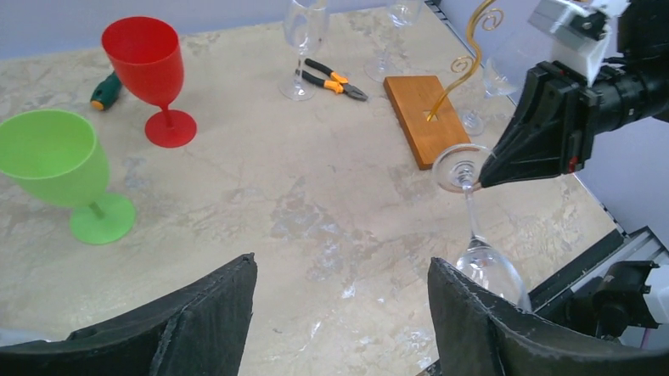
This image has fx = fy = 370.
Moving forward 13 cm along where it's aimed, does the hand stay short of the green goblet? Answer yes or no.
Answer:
Yes
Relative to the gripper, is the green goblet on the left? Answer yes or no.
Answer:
Yes
